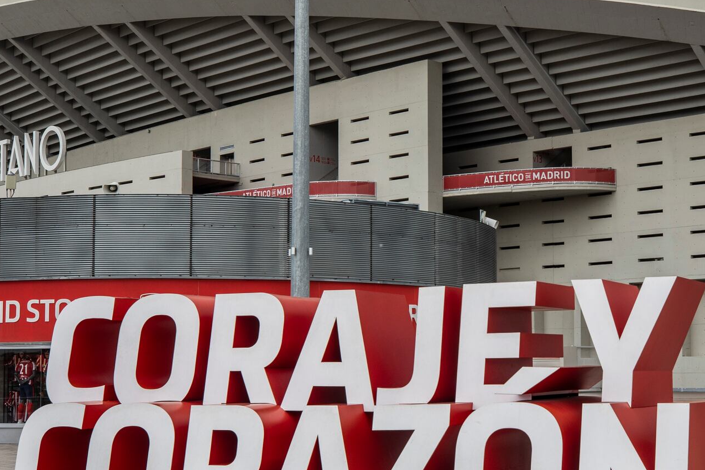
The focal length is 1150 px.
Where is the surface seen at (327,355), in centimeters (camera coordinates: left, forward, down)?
(24, 1143, 120)

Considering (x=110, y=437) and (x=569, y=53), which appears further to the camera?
(x=569, y=53)

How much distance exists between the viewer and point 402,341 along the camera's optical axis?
1193cm

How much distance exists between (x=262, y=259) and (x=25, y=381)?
16.6 feet

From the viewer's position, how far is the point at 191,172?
46.4 m

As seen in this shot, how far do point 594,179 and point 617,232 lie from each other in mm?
2283

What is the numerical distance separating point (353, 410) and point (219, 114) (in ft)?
137

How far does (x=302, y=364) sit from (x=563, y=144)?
3551 centimetres

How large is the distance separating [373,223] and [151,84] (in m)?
31.2

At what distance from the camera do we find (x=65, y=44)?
5072cm

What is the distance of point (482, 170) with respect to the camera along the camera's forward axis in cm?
4800

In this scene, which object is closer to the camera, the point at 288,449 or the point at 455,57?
the point at 288,449

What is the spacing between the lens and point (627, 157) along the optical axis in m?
43.6

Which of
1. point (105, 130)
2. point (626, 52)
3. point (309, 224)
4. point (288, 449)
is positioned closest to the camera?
point (288, 449)

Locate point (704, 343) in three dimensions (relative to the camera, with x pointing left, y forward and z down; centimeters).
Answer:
(-1325, 4199, 406)

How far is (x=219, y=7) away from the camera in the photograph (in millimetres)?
43929

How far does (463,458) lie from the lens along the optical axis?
10.0 meters

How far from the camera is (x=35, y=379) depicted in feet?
73.0

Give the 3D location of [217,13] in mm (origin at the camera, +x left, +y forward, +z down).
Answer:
(4980, 44310, -8226)

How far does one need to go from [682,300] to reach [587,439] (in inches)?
64.1

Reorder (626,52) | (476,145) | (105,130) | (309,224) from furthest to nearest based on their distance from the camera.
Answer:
(105,130), (476,145), (626,52), (309,224)

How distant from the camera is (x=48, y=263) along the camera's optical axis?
22.2 m
